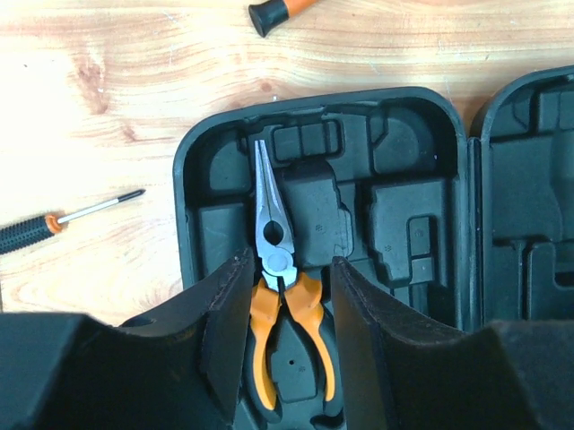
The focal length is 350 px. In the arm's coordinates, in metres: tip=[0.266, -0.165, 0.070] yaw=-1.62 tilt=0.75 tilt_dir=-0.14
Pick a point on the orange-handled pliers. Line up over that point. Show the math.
Orange-handled pliers: at (274, 237)
Where the gripper would land: (288, 250)
Error right in the image ≈ -0.006 m
Error up in the image ≈ 0.006 m
Image right, in the arm's axes = (cos(yaw), sin(yaw)) = (cos(-1.62), sin(-1.62)) = (-0.049, -0.999)
Image up, in the arm's axes = (-sin(yaw), cos(yaw)) = (0.999, -0.049)
Move = error right × image right + error up × image up = -0.006 × (-0.049, -0.999) + 0.006 × (0.999, -0.049) = (0.006, 0.006) m
Goal = tip + move = (0.266, -0.165) + (0.006, 0.006) = (0.272, -0.159) m
Length of the move = √(0.006² + 0.006²) = 0.008 m
Already lined up (within 0.02 m)? 0.008 < 0.02, so yes
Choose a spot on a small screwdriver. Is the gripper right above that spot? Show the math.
Small screwdriver: at (54, 224)
Where the gripper would land: (288, 250)
Error right in the image ≈ -0.125 m
Error up in the image ≈ 0.008 m
Image right, in the arm's axes = (cos(yaw), sin(yaw)) = (cos(-1.62), sin(-1.62)) = (-0.049, -0.999)
Image up, in the arm's axes = (-sin(yaw), cos(yaw)) = (0.999, -0.049)
Move = error right × image right + error up × image up = -0.125 × (-0.049, -0.999) + 0.008 × (0.999, -0.049) = (0.014, 0.124) m
Goal = tip + move = (0.266, -0.165) + (0.014, 0.124) = (0.280, -0.041) m
Length of the move = √(0.014² + 0.124²) = 0.125 m
Lined up (within 0.02 m)? 0.125 ≥ 0.02, so no
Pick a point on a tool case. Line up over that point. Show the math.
Tool case: at (184, 179)
Where the gripper would land: (288, 250)
Error right in the image ≈ -0.049 m
Error up in the image ≈ 0.034 m
Image right, in the arm's axes = (cos(yaw), sin(yaw)) = (cos(-1.62), sin(-1.62)) = (-0.049, -0.999)
Image up, in the arm's axes = (-sin(yaw), cos(yaw)) = (0.999, -0.049)
Move = error right × image right + error up × image up = -0.049 × (-0.049, -0.999) + 0.034 × (0.999, -0.049) = (0.036, 0.047) m
Goal = tip + move = (0.266, -0.165) + (0.036, 0.047) = (0.302, -0.118) m
Length of the move = √(0.036² + 0.047²) = 0.059 m
Already lined up (within 0.02 m)? 0.059 ≥ 0.02, so no
